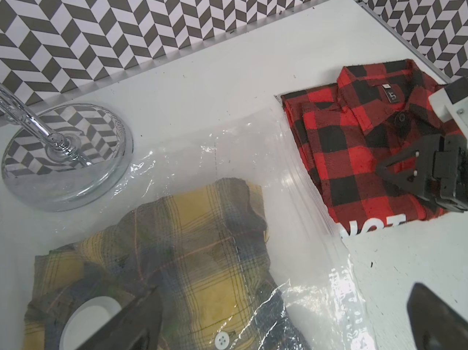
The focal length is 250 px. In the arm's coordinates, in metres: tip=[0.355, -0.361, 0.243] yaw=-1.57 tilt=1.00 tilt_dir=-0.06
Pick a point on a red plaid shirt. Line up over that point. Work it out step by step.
Red plaid shirt: pixel (355, 119)
Going straight down, the gripper lands at: (248, 291)
Error right in the image ~ 0.165 m
Error up in the image ~ 0.226 m
Image right, in the arm's axes = (cos(yaw), sin(yaw)) = (cos(-1.57), sin(-1.57)) = (0.001, -1.000)
Image up, in the arm's axes = (-sin(yaw), cos(yaw)) = (1.000, 0.001)
Move = error right * image right + error up * image up = 0.165 * (0.001, -1.000) + 0.226 * (1.000, 0.001) = (0.226, -0.165) m
New position = tip + move = (0.355, -0.361) + (0.226, -0.165) = (0.581, -0.526) m
Length of the move = sqrt(0.226**2 + (-0.165)**2) = 0.280 m
Lined up before moving (within 0.02 m)? 0.280 >= 0.02, so no
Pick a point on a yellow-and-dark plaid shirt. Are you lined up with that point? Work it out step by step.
Yellow-and-dark plaid shirt: pixel (186, 245)
Going straight down, the gripper lands at: (248, 291)
Error right in the image ~ -0.061 m
Error up in the image ~ 0.037 m
Image right, in the arm's axes = (cos(yaw), sin(yaw)) = (cos(-1.57), sin(-1.57)) = (0.001, -1.000)
Image up, in the arm's axes = (-sin(yaw), cos(yaw)) = (1.000, 0.001)
Move = error right * image right + error up * image up = -0.061 * (0.001, -1.000) + 0.037 * (1.000, 0.001) = (0.037, 0.061) m
New position = tip + move = (0.355, -0.361) + (0.037, 0.061) = (0.392, -0.300) m
Length of the move = sqrt(0.037**2 + 0.061**2) = 0.071 m
Lined up (within 0.02 m)? 0.071 >= 0.02, so no
